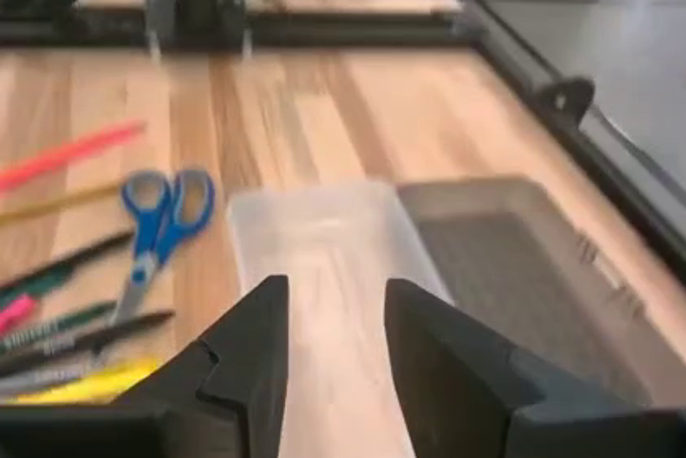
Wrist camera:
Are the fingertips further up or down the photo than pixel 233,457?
up
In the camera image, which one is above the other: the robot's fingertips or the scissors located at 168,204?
the scissors located at 168,204
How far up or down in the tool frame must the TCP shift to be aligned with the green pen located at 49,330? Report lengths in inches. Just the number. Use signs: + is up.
-5
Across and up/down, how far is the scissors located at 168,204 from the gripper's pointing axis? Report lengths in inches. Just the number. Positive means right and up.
[-4, -4]
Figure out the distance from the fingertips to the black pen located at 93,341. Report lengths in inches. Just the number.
11
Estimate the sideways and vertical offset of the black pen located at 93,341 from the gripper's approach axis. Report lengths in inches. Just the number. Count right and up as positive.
[-5, -6]
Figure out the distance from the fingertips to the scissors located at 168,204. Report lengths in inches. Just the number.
14
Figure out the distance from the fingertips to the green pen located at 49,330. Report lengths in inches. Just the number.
12
